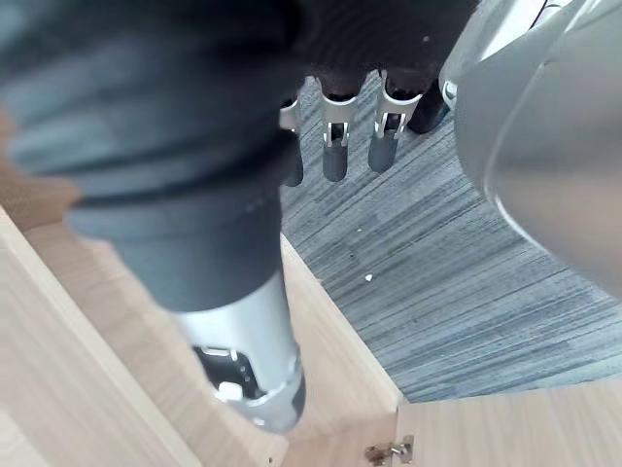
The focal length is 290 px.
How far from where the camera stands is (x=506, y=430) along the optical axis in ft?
1.67

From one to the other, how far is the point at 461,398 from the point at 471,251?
313 millimetres

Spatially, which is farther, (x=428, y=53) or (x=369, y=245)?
(x=369, y=245)

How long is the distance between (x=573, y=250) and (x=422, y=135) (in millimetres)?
506

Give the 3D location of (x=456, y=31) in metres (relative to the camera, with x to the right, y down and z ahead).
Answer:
(0.033, -0.046, 0.064)

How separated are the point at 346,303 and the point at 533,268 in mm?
373

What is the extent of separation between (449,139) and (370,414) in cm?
62.6

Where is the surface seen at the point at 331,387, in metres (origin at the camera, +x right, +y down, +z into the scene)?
(0.073, 0.350, 0.721)

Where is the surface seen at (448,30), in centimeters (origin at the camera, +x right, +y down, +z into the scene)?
(3.1, -4.5, 6.3)

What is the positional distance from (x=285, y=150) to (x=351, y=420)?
82.0 centimetres

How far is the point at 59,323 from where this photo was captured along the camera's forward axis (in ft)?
1.04

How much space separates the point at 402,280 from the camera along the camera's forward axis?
64.0 cm

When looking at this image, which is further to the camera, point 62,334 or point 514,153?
point 62,334

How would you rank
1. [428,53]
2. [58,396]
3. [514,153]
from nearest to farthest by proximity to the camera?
[428,53] → [514,153] → [58,396]

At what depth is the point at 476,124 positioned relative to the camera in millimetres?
138

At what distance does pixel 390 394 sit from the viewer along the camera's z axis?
0.69 meters

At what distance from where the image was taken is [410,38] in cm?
6.1

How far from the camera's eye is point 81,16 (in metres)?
0.03

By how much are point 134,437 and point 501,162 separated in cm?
42.6

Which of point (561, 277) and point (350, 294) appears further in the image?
point (350, 294)

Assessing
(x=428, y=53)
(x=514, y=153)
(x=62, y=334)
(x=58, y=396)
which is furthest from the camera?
(x=58, y=396)

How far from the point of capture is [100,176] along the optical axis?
37mm

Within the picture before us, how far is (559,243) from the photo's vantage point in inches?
3.90
